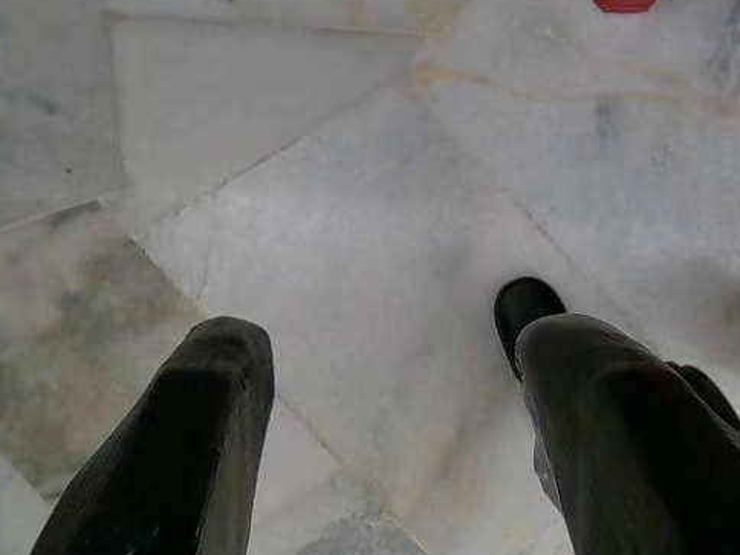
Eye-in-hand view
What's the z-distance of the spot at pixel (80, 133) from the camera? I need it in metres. 0.697
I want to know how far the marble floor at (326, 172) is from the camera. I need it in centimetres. 66.7
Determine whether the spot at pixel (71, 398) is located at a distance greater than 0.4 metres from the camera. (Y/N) Y
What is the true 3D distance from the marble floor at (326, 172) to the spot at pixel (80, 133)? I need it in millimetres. 284
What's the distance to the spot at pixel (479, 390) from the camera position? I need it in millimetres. 660
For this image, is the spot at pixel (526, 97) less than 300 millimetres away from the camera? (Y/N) N
